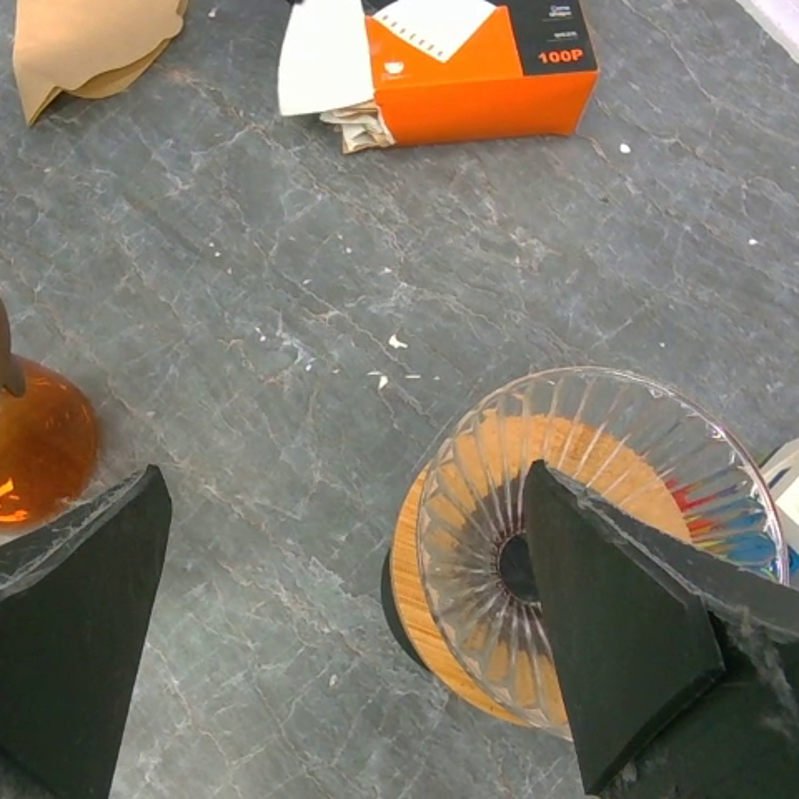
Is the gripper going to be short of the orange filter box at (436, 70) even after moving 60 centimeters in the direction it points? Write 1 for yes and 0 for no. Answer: 0
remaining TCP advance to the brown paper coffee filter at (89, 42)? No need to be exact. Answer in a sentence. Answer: That'd be 39 centimeters.
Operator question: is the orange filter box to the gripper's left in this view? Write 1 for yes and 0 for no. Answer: 0
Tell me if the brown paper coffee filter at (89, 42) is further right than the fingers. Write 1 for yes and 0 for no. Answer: 0
